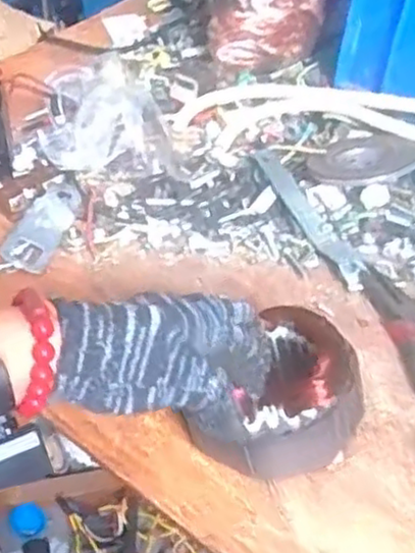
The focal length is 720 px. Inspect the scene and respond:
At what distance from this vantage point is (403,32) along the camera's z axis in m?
0.694

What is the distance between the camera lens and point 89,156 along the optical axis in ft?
2.112

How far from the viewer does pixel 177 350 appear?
377 millimetres

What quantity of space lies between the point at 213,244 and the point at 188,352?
0.237 m

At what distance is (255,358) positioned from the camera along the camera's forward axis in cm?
42.5

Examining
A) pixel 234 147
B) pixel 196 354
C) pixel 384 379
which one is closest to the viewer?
pixel 196 354

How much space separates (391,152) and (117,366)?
385 mm

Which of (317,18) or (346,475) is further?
(317,18)

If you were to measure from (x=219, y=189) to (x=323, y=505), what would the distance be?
30.2 cm

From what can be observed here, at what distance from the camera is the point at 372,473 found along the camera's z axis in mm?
464

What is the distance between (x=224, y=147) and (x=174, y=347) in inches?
13.73

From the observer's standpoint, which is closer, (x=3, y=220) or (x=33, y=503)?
(x=3, y=220)

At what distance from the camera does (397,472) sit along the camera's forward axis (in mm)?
466

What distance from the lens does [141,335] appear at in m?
0.373

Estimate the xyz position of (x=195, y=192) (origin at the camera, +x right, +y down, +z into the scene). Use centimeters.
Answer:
(-1.2, -7.2, 64.3)

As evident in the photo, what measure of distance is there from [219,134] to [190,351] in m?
0.363

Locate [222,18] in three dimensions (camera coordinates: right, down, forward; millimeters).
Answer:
(12, -248, 736)

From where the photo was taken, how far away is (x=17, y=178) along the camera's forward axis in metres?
0.633

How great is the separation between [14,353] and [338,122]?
453 millimetres

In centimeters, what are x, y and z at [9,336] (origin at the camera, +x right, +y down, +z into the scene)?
(-10.0, 3.0, 35.6)

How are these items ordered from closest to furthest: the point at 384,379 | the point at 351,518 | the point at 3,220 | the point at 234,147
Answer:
the point at 351,518, the point at 384,379, the point at 3,220, the point at 234,147

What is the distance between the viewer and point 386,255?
60.8cm

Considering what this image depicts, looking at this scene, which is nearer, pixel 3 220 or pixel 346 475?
pixel 346 475
